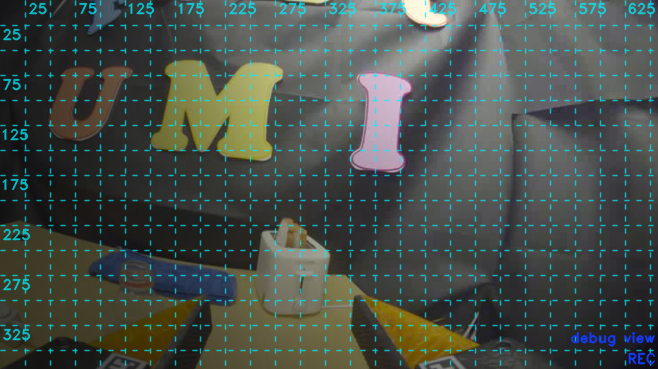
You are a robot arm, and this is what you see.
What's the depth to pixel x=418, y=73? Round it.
73cm.

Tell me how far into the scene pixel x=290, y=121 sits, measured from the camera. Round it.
73cm.

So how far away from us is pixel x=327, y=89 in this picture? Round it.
74cm.

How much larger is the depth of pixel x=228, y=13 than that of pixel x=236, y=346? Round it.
34cm.

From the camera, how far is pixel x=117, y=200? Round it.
67cm.

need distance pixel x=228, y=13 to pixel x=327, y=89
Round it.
47cm.

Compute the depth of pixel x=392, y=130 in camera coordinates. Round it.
73cm.

